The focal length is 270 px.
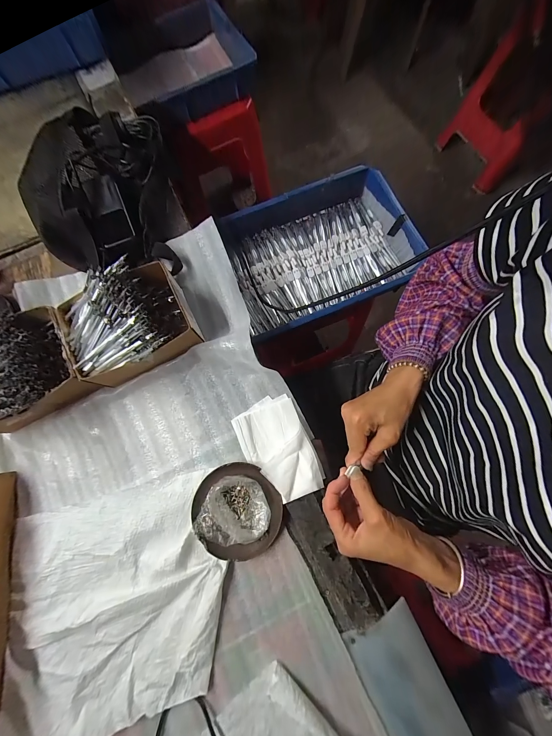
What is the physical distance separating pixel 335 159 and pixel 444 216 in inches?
28.33

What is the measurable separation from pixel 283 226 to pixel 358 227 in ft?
0.569

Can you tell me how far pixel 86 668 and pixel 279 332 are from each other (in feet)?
1.722

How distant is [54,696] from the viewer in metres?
0.308

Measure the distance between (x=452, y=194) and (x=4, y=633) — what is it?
2055 millimetres

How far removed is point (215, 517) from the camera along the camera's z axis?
0.344 metres

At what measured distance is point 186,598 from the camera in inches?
13.44

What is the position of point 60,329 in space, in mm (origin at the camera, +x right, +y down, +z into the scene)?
(-290, -52, 359)

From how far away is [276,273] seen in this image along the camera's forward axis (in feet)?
1.897

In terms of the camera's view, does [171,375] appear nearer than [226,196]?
Yes

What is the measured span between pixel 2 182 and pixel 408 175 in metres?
1.559

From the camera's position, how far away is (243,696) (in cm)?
31.8

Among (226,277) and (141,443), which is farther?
(226,277)

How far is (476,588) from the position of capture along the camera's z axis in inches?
10.46

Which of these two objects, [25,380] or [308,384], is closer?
[25,380]

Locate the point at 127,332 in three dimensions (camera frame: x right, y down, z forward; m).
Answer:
(-0.190, -0.046, 0.343)

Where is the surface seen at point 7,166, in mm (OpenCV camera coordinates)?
(-505, -379, 503)

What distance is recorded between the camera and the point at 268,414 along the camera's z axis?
1.277 feet

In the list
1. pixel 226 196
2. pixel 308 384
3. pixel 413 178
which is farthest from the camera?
pixel 413 178

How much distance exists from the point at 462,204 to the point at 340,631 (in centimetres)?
184.2

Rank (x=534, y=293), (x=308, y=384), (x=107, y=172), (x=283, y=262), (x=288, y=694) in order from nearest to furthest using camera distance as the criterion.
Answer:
(x=534, y=293) < (x=288, y=694) < (x=107, y=172) < (x=283, y=262) < (x=308, y=384)

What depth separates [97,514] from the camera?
366 millimetres

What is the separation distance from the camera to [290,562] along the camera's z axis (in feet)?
1.151
